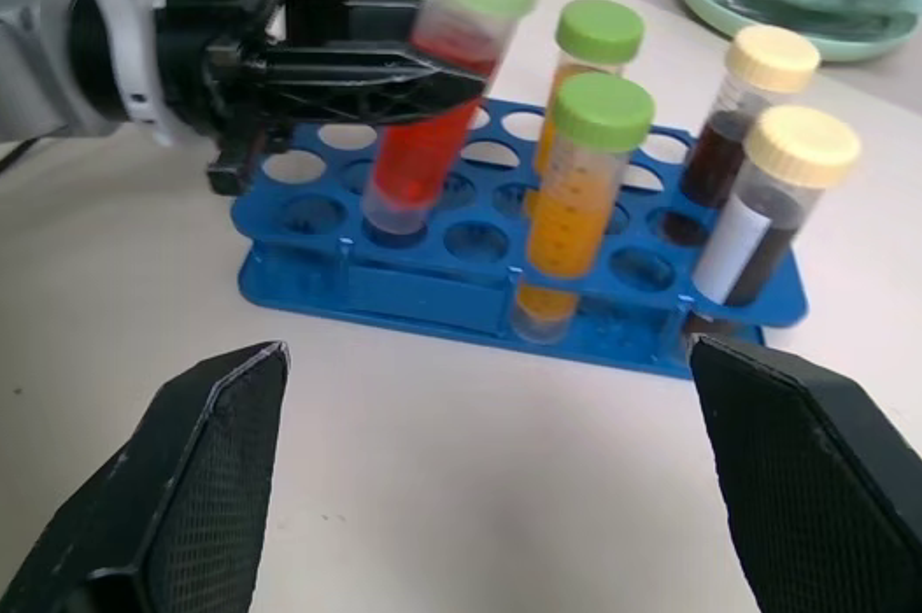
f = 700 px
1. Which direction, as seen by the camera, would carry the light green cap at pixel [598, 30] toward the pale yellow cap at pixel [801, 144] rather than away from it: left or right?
right
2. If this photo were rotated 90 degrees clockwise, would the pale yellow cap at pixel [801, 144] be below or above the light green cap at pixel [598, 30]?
below
